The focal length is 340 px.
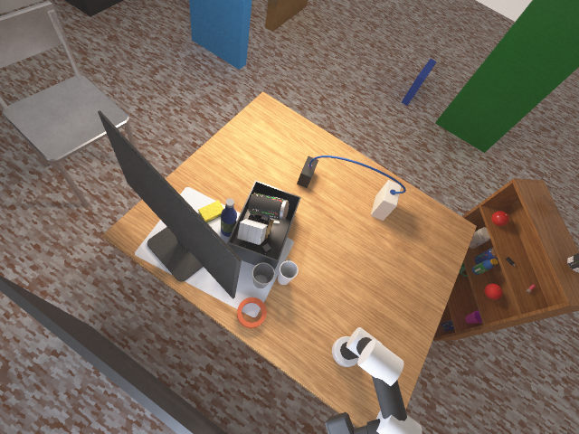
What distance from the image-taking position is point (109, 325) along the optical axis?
1716 millimetres

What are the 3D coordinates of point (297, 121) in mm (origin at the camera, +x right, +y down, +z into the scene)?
(39, -489, 1743)

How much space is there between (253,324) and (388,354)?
529 mm

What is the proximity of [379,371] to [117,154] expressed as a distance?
3.312 feet

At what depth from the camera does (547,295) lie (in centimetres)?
146.8

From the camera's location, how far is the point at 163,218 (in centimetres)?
118.5

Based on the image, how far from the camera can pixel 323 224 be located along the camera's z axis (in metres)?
1.489

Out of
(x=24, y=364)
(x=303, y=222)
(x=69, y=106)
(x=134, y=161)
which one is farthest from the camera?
(x=69, y=106)

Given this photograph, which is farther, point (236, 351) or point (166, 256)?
point (236, 351)

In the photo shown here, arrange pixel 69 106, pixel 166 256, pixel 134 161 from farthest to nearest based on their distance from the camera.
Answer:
pixel 69 106, pixel 166 256, pixel 134 161

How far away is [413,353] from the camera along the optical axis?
1.301 metres

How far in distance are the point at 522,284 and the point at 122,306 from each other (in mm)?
1917

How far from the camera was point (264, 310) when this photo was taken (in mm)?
1246

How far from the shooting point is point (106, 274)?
1.826m

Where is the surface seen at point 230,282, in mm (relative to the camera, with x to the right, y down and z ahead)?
(-180, 199, 1033)

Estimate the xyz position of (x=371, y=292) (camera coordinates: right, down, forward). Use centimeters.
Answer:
(33.3, 30.7, 138.4)

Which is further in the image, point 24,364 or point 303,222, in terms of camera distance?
point 24,364

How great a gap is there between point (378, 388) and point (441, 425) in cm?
129.5

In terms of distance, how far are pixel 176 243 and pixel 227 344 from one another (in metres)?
0.738

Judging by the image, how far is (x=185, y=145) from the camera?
7.575 feet

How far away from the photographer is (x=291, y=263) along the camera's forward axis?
4.151 ft

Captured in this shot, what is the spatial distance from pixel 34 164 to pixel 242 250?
1633 millimetres
